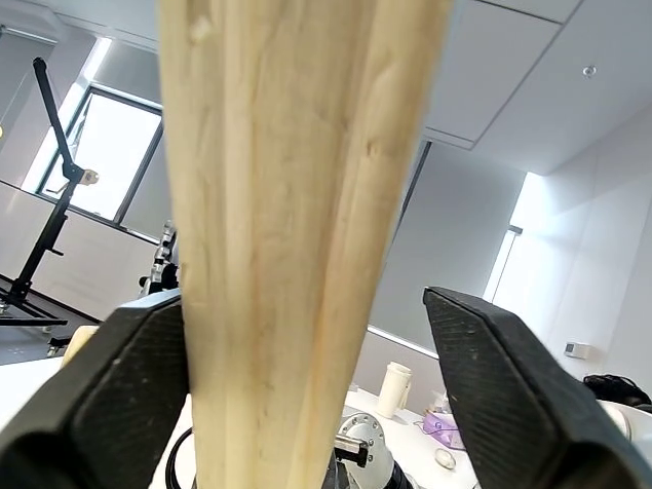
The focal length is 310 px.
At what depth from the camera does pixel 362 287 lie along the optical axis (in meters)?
0.064

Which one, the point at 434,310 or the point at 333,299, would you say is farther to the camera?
the point at 434,310

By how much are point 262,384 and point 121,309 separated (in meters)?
0.036

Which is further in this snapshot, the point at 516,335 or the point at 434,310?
the point at 434,310

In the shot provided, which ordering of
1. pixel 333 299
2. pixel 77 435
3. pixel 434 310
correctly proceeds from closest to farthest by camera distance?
pixel 77 435 < pixel 333 299 < pixel 434 310

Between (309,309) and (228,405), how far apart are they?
0.112 feet

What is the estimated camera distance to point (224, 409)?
74 millimetres

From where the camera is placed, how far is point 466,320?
74mm

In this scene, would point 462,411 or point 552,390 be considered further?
point 462,411

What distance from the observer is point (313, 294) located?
0.206 feet

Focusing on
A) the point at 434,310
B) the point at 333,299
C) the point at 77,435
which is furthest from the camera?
the point at 434,310

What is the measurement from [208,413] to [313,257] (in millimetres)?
51

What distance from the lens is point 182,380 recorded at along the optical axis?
0.251ft

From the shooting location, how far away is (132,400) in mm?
58

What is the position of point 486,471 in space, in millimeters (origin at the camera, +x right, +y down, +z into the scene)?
(33, 46, 60)

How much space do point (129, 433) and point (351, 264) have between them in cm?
5.2

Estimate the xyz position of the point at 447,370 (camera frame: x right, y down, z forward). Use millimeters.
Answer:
(32, 34, 81)

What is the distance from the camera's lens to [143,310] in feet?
0.224

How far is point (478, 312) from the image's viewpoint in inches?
2.77

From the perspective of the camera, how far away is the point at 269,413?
7.5 cm

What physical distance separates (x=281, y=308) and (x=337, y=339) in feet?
0.049

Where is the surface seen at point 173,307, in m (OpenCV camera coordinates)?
(-0.037, 0.015, 0.074)

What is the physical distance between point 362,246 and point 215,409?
0.055 m
